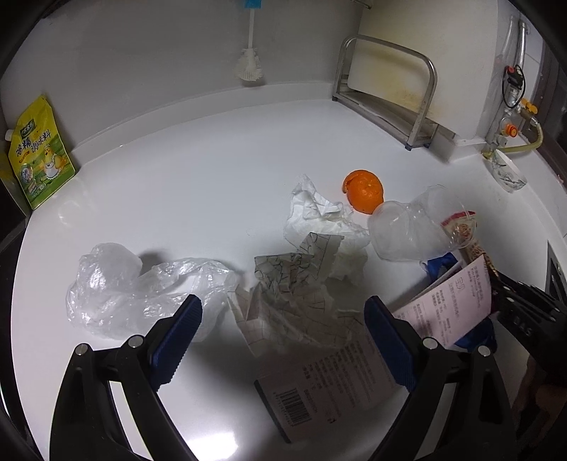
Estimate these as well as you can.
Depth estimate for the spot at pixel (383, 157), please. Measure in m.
About 0.276 meters from the camera.
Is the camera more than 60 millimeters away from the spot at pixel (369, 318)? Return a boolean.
true
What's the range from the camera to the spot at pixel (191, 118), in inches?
Roughly 12.4 inches from the viewpoint.
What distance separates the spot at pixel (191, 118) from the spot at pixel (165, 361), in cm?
It's about 37.6 centimeters.
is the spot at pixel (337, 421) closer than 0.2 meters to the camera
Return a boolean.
true
